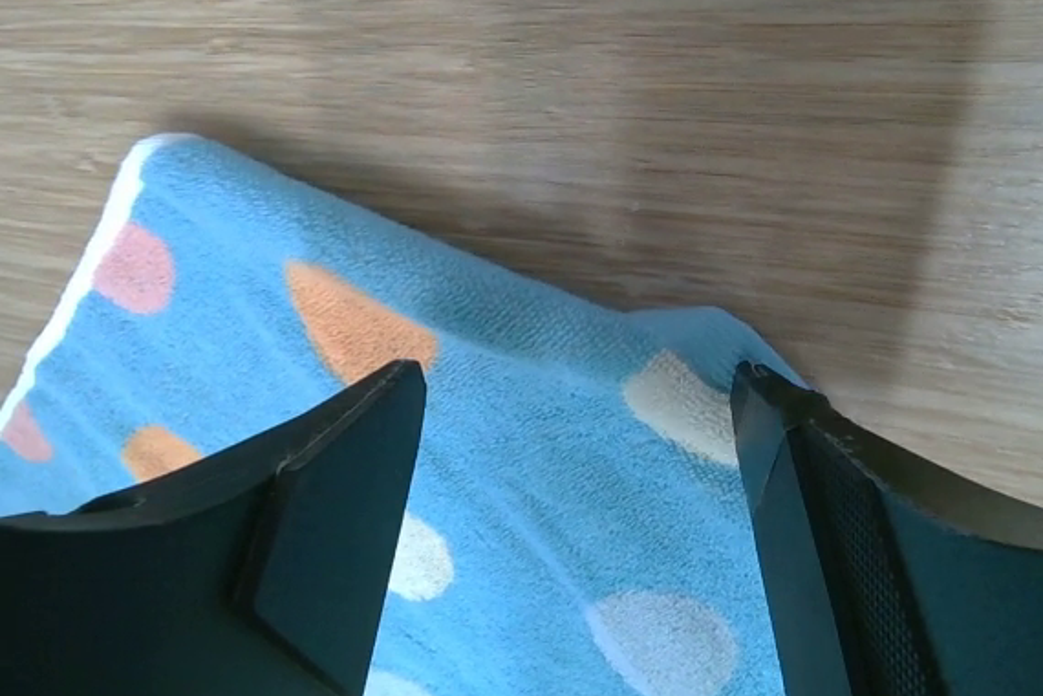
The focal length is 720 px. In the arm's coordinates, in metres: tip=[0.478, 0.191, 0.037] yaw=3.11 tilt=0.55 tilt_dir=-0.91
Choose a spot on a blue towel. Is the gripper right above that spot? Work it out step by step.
Blue towel: at (575, 581)
Spot straight below the gripper: (591, 347)
Offset right in the image ≈ -0.005 m
Offset up in the image ≈ -0.081 m
Image right, in the arm's axes = (cos(yaw), sin(yaw)) = (cos(3.11), sin(3.11)) = (-1.000, 0.032)
Image up, in the arm's axes = (-sin(yaw), cos(yaw)) = (-0.032, -1.000)
Move = offset right × image right + offset up × image up = -0.005 × (-1.000, 0.032) + (-0.081) × (-0.032, -1.000) = (0.008, 0.081) m
Target = tip + move = (0.478, 0.191) + (0.008, 0.081) = (0.486, 0.272) m
Distance to move = √(0.008² + 0.081²) = 0.081 m
Lined up (within 0.02 m)? 0.081 ≥ 0.02, so no
